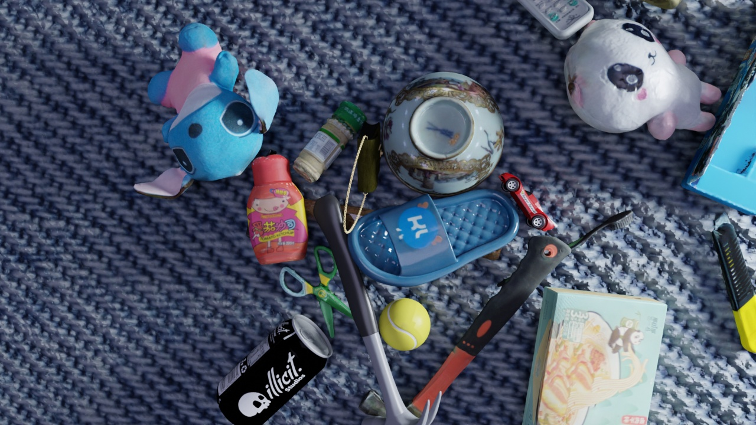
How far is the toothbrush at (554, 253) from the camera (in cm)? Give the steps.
Edges: (498, 286), (633, 213)
Physical size across the view ≈ 19.3 cm
Size in the image = √((633 - 498)² + (286 - 213)²) = 153 px
Focal length ≈ 540 px
Depth = focal length · physical size / size in the image = 540 · 19.3 / 153 = 68.1 cm
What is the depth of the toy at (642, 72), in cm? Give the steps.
Edges: (567, 91), (720, 91)
Physical size across the view ≈ 17.5 cm
Size in the image = 720 - 567 = 153 px
Depth = focal length · physical size / size in the image = 540 · 17.5 / 153 = 61.8 cm
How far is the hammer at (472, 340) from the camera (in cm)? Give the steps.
Edges: (381, 416), (564, 242)
Physical size across the view ≈ 32.0 cm
Size in the image = √((564 - 381)² + (416 - 242)²) = 253 px
Depth = focal length · physical size / size in the image = 540 · 32.0 / 253 = 68.3 cm
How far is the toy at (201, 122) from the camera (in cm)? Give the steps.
Edges: (230, 53), (142, 194)
Physical size across the view ≈ 20.9 cm
Size in the image = √((230 - 142)² + (194 - 53)²) = 166 px
Depth = focal length · physical size / size in the image = 540 · 20.9 / 166 = 68.0 cm
